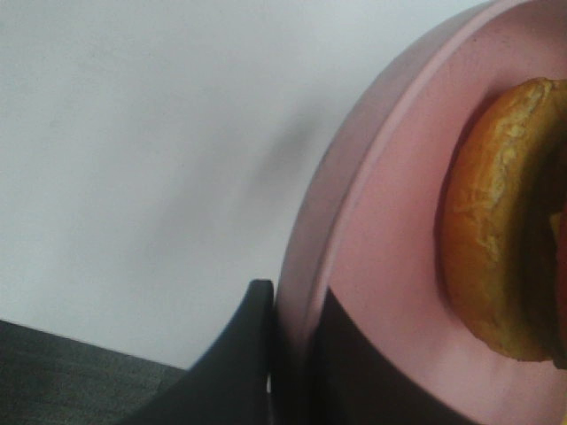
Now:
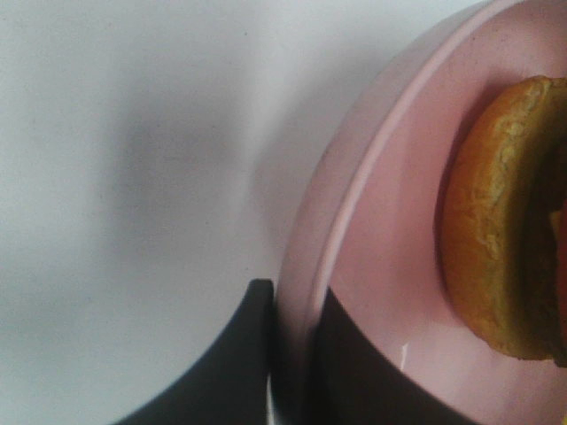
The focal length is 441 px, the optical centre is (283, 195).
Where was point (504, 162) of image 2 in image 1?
moved
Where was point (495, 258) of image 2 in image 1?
moved
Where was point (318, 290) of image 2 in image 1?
moved
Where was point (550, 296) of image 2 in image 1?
moved
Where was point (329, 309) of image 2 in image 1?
on the gripper
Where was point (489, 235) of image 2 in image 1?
moved
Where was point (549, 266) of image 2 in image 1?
moved
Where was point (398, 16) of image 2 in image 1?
[354, 41]
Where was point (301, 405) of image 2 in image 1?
on the gripper
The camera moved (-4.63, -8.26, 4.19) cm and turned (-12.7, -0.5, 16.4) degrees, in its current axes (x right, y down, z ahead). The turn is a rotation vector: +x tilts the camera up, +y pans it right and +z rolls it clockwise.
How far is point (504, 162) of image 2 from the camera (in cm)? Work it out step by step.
In image 1: it moved, so can't triangulate
Depth by eye ≈ 13.7 cm
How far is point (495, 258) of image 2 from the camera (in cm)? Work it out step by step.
In image 1: it moved, so can't triangulate
Depth by eye ≈ 13.7 cm
